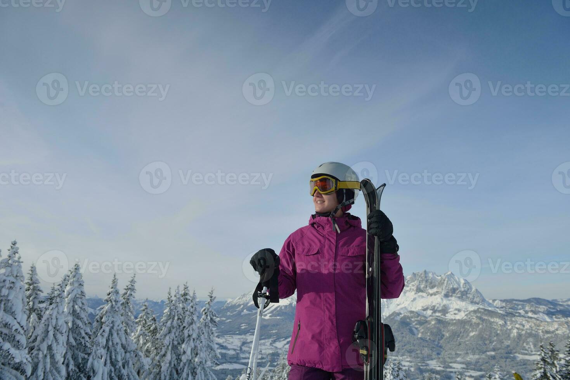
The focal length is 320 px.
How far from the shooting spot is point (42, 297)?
19.4 metres

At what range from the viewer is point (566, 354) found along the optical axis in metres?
17.8

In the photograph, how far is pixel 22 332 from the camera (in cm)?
1433

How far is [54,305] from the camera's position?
16.6 metres

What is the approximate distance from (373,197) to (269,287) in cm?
161

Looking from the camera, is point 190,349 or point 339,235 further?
point 190,349

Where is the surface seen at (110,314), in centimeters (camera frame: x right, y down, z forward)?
(-1009, 717, 1842)

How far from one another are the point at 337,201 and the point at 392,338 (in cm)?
158

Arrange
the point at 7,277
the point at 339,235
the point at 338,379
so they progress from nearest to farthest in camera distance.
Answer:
the point at 338,379 < the point at 339,235 < the point at 7,277

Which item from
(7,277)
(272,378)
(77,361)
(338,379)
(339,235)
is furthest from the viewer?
(272,378)

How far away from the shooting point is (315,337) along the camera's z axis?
10.3 feet

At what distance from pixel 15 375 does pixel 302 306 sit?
18829 mm

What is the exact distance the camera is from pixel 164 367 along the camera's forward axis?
1961 centimetres

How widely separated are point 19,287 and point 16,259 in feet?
4.20

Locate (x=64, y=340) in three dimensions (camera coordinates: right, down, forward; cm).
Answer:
(-1149, 782, 1662)

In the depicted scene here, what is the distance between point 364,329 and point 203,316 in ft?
66.1

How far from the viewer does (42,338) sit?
1619cm

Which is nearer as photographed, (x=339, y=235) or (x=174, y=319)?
(x=339, y=235)

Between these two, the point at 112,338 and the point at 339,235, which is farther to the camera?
the point at 112,338

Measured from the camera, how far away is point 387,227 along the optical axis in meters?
3.14

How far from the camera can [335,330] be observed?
3121mm

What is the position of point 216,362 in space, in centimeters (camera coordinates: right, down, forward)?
(-453, 1140, 2106)

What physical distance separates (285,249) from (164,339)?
2028cm
